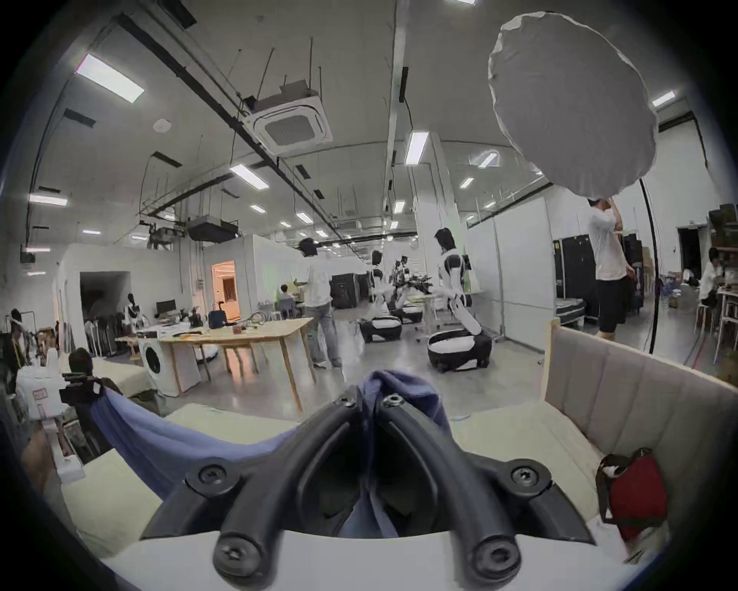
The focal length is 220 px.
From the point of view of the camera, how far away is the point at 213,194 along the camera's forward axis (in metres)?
6.071

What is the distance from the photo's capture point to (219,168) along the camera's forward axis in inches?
162.72

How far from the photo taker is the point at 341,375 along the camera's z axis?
250.1 cm

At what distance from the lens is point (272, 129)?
7.069ft

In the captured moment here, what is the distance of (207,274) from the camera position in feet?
21.232

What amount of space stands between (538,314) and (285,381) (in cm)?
311.8

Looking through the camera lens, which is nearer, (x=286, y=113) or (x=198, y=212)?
(x=286, y=113)

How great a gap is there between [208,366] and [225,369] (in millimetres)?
491

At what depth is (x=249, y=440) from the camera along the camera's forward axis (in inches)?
28.38

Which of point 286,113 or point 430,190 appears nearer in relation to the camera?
point 286,113

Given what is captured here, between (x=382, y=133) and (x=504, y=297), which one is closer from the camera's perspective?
(x=504, y=297)

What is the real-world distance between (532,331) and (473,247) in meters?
1.725

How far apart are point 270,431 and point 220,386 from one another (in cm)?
208.7

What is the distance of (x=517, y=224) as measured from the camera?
217.4 centimetres

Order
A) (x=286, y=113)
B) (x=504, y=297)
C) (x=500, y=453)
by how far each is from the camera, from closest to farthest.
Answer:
(x=500, y=453) < (x=286, y=113) < (x=504, y=297)

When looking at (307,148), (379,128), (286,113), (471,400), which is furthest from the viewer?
(307,148)

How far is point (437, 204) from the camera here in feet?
17.349

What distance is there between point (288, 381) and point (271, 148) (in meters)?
3.297

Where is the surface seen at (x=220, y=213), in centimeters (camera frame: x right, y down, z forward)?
(-550.7, -304.8, 651.8)

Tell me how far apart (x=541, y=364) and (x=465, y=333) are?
0.960m

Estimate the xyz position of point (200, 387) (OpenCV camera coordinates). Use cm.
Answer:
(-220.7, 119.1, 212.2)

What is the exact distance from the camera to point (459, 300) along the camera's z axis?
2.177 meters

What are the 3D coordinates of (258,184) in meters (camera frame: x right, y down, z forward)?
(-2.328, -2.343, 3.846)
